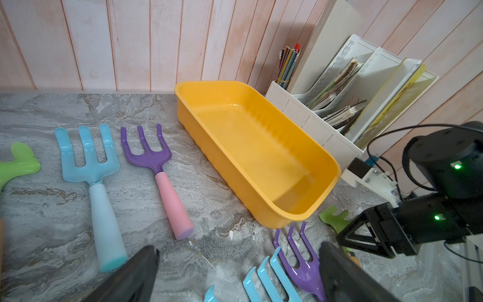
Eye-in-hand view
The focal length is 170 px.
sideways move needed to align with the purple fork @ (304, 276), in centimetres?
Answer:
Right by 10.1 cm
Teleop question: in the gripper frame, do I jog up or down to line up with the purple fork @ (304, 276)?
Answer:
Down
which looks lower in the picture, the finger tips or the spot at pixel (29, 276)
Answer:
The spot at pixel (29, 276)
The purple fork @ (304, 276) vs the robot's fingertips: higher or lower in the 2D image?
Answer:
Lower
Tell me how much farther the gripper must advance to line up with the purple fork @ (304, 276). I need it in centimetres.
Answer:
8.7 cm
